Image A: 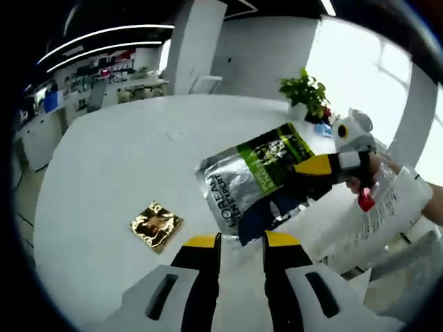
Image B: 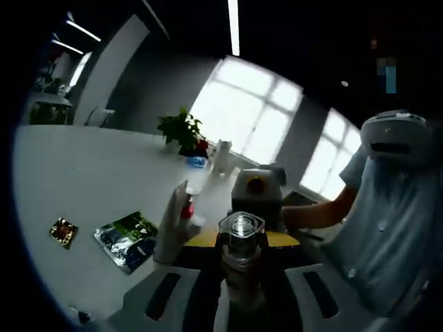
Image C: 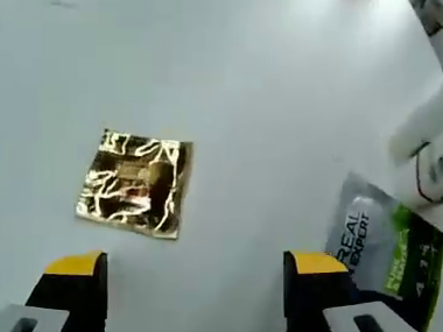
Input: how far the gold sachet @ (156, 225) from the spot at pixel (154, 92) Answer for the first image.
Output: The real-world distance between the gold sachet @ (156, 225) and the spot at pixel (154, 92) is approximately 3.477 m.
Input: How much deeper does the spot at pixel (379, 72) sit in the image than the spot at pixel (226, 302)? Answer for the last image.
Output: Along the optical axis, the spot at pixel (379, 72) is offset behind the spot at pixel (226, 302) by 0.125 m.
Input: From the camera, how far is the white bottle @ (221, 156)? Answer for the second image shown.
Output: The distance from the camera to the white bottle @ (221, 156) comes out to 1.084 m.
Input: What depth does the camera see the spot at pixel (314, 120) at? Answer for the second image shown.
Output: Seen from the camera, the spot at pixel (314, 120) lies at a depth of 2.295 m.
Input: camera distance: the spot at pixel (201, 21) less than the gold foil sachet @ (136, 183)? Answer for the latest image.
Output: no
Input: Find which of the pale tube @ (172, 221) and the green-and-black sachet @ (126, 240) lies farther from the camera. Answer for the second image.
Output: When the pale tube @ (172, 221) and the green-and-black sachet @ (126, 240) are compared by camera distance, the farther is the green-and-black sachet.
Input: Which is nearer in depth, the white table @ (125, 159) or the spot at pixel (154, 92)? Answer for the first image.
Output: Measured from the camera, the closer of the white table @ (125, 159) and the spot at pixel (154, 92) is the white table @ (125, 159).
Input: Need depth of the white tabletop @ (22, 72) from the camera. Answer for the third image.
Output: The white tabletop @ (22, 72) has a depth from the camera of 0.165 m.
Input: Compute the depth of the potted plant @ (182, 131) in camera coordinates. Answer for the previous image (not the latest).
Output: Measured from the camera, the potted plant @ (182, 131) is 1.025 m away.
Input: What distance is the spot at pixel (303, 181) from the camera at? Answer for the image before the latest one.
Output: The spot at pixel (303, 181) is at a depth of 2.451 m.
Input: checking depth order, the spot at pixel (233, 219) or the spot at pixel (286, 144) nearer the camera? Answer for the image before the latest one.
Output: Of the spot at pixel (233, 219) and the spot at pixel (286, 144), the one in front from the camera's view is the spot at pixel (233, 219).
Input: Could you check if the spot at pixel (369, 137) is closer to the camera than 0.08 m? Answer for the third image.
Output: no
